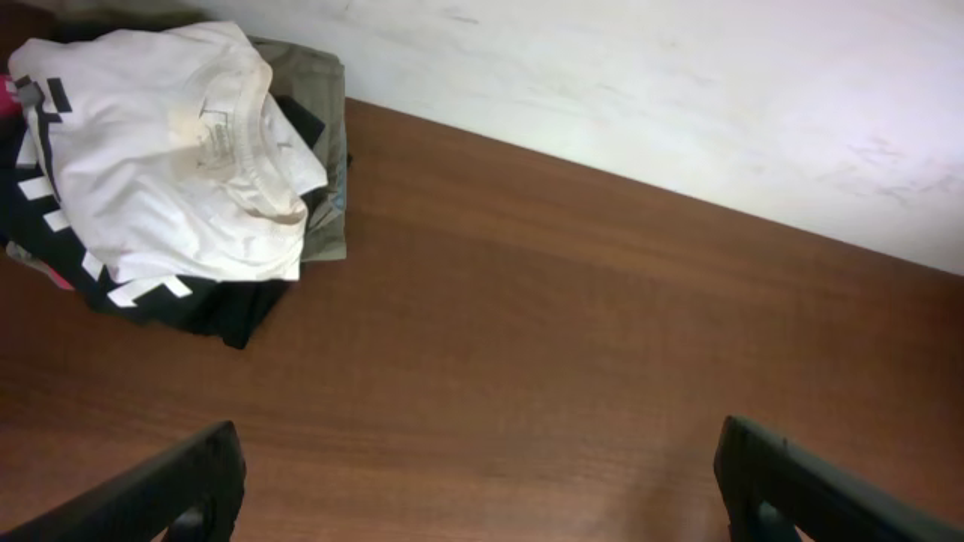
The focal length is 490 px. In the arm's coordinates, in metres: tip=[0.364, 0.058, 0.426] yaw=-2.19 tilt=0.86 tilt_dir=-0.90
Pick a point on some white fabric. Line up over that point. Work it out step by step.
White fabric: at (186, 166)
Where the gripper would land: (346, 454)
Error right in the image ≈ -0.164 m
Error up in the image ≈ 0.227 m
Image right, in the arm's axes = (cos(yaw), sin(yaw)) = (cos(-2.19), sin(-2.19)) = (-0.580, -0.814)
Image up, in the arm's axes = (-sin(yaw), cos(yaw)) = (0.814, -0.580)
Move = error right × image right + error up × image up = -0.164 × (-0.580, -0.814) + 0.227 × (0.814, -0.580) = (0.280, 0.002) m
Goal = tip + move = (0.364, 0.058) + (0.280, 0.002) = (0.644, 0.060) m
Distance to move = √(0.280² + 0.002²) = 0.280 m
Lined up before the move (within 0.02 m)? 0.280 ≥ 0.02, so no
